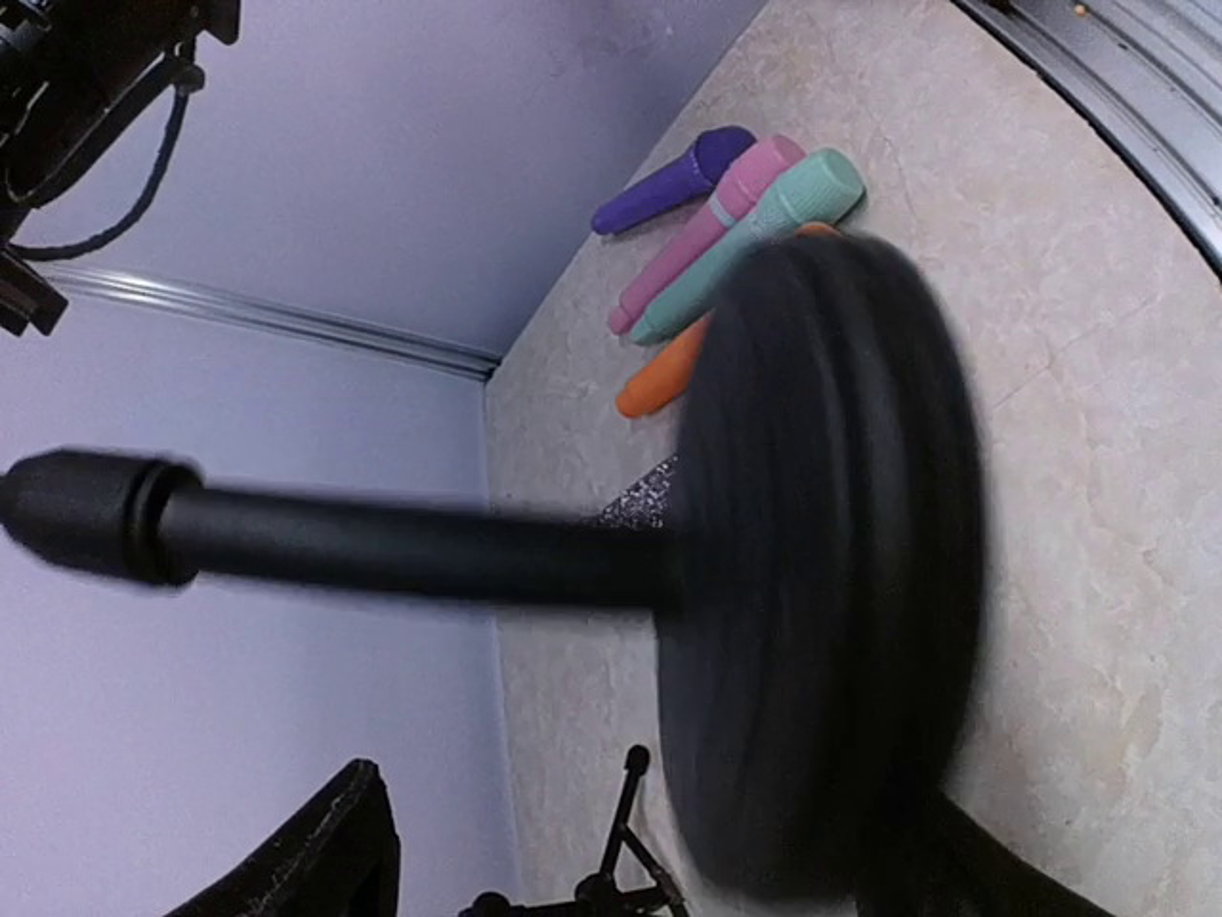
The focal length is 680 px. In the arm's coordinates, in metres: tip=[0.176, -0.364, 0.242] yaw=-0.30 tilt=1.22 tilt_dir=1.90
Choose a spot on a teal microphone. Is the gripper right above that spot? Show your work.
Teal microphone: pixel (821, 190)
Going straight down, the gripper lands at: (1115, 698)
Offset right in the picture ≈ -0.072 m
Offset up in the picture ≈ 0.294 m
Picture right, in the arm's axes = (cos(yaw), sin(yaw)) = (cos(-0.30), sin(-0.30)) = (0.955, -0.296)
Picture up, in the arm's axes = (-sin(yaw), cos(yaw)) = (0.296, 0.955)
Move = offset right × picture right + offset up × picture up = -0.072 × (0.955, -0.296) + 0.294 × (0.296, 0.955) = (0.018, 0.302) m
Goal = tip + move = (0.176, -0.364) + (0.018, 0.302) = (0.194, -0.062) m
Length of the move = √(0.018² + 0.302²) = 0.303 m
Lined up (within 0.02 m)? 0.303 ≥ 0.02, so no
